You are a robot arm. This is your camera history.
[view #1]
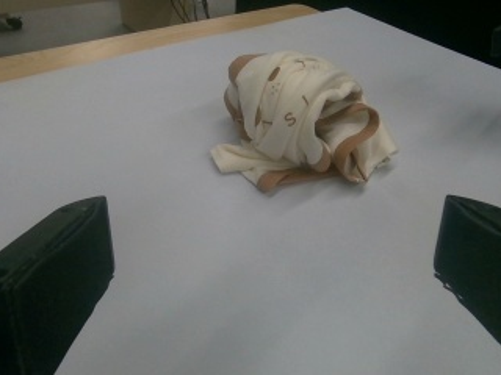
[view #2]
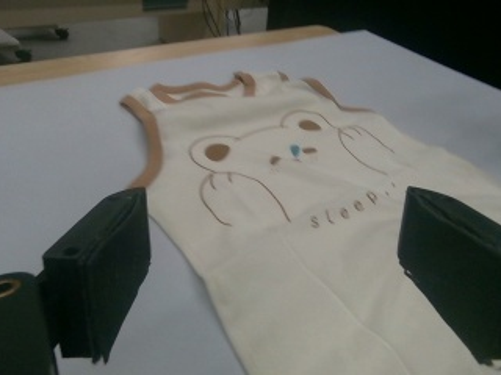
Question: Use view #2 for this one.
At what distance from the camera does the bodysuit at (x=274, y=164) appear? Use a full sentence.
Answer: The depth of the bodysuit at (x=274, y=164) is 29.7 cm.

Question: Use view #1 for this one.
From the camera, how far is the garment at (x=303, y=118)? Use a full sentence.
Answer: The depth at the garment at (x=303, y=118) is 21.5 cm.

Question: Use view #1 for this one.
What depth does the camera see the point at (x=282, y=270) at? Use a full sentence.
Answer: Measured from the camera, the point at (x=282, y=270) is 19.7 cm away.

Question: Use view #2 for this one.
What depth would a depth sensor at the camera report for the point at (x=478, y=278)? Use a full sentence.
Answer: The z-distance from the camera to the point at (x=478, y=278) is 7.2 cm.

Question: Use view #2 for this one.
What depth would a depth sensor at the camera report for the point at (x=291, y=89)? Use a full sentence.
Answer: The distance between the lens and the point at (x=291, y=89) is 41.6 cm.

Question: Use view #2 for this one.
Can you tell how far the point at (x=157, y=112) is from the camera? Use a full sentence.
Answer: The point at (x=157, y=112) is at a depth of 33.7 cm.

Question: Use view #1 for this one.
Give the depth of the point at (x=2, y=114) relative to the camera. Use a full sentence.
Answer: From the look of it, the point at (x=2, y=114) is 26.7 cm from the camera.

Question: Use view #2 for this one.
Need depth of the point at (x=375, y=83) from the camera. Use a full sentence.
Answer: The distance from the camera to the point at (x=375, y=83) is 46.9 cm.

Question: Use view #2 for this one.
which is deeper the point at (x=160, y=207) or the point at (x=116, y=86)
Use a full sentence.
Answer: When the point at (x=160, y=207) and the point at (x=116, y=86) are compared by camera distance, the farther is the point at (x=116, y=86).

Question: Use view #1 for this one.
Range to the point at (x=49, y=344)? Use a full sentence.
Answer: Seen from the camera, the point at (x=49, y=344) lies at a depth of 6.2 cm.

